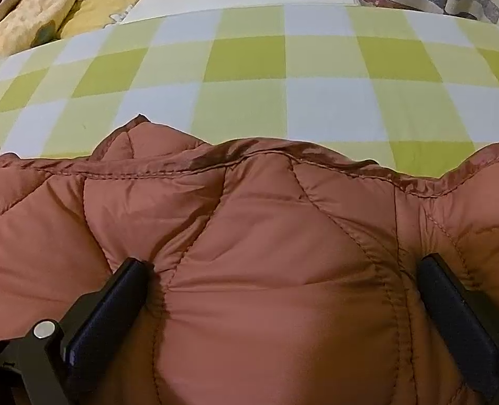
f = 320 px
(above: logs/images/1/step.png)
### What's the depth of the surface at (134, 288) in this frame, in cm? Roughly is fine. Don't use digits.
Eleven centimetres

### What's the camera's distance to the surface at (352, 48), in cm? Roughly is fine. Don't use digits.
Twenty-two centimetres

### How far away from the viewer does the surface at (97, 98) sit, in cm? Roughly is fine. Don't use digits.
Twenty-two centimetres

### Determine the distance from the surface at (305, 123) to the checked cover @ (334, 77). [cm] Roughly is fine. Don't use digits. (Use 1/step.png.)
Five centimetres

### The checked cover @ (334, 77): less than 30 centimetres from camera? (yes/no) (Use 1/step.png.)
Yes

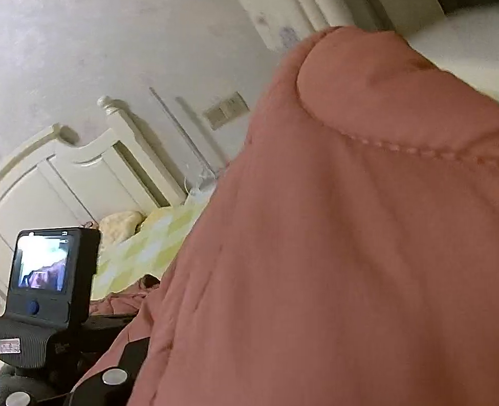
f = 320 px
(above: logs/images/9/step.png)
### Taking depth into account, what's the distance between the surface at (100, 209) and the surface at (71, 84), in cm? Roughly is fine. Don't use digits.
Sixty-two centimetres

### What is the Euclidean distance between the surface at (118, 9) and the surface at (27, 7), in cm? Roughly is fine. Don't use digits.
Fifty centimetres

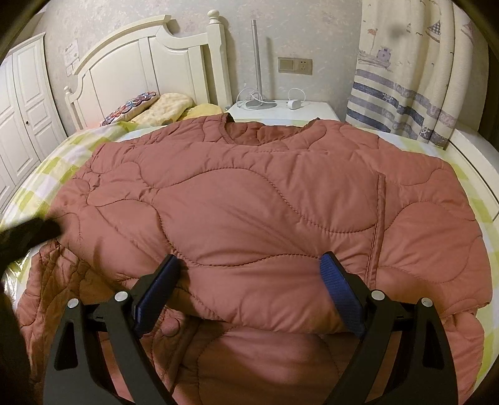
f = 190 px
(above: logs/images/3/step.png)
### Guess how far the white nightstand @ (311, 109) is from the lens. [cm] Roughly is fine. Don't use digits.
Eighty centimetres

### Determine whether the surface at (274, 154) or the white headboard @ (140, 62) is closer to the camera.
The surface at (274, 154)

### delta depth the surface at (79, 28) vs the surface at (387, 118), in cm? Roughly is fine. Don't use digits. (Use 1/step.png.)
Forty-eight centimetres

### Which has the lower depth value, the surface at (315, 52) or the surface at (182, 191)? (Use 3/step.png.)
The surface at (182, 191)

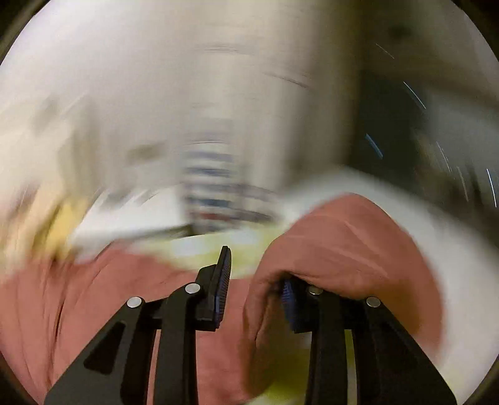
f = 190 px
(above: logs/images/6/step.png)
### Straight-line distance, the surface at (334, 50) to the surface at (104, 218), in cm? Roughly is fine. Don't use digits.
One hundred thirteen centimetres

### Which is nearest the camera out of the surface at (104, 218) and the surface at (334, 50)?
The surface at (334, 50)

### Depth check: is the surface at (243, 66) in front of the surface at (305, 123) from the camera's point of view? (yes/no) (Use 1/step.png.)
No

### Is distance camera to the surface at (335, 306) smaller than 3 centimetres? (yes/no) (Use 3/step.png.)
No

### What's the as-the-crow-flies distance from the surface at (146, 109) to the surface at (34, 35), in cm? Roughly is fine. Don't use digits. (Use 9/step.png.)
Seventy-one centimetres

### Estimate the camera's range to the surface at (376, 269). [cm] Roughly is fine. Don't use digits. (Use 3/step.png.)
Nine centimetres

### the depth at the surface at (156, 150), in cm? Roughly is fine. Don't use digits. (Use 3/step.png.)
Eighteen centimetres

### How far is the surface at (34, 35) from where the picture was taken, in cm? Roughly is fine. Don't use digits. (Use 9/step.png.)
One hundred nine centimetres

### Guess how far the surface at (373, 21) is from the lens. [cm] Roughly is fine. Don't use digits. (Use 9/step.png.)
Seventy-one centimetres

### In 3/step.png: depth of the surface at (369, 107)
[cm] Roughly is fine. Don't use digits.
Fifty-seven centimetres

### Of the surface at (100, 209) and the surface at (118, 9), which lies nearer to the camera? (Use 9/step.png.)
The surface at (118, 9)

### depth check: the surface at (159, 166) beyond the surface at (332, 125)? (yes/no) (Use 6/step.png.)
Yes

